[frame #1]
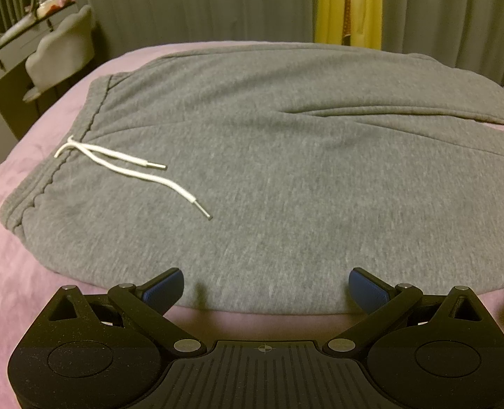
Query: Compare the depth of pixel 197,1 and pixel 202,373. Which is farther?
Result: Pixel 197,1 is further.
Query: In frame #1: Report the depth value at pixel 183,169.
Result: Roughly 10.6 inches from the viewpoint.
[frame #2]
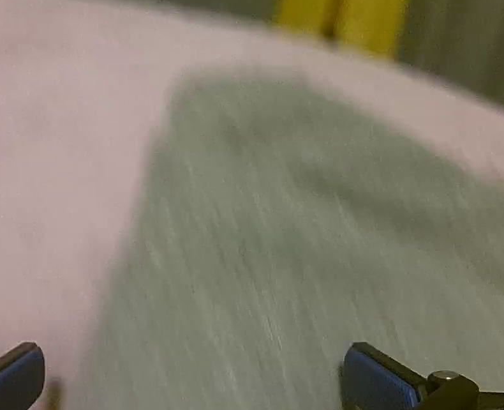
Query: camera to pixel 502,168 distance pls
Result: Close to 15.8 inches.
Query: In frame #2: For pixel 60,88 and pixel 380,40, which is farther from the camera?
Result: The farther one is pixel 380,40.
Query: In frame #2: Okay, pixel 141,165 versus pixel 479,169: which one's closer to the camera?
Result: Pixel 141,165 is closer to the camera.
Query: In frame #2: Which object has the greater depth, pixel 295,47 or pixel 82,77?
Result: Pixel 295,47.
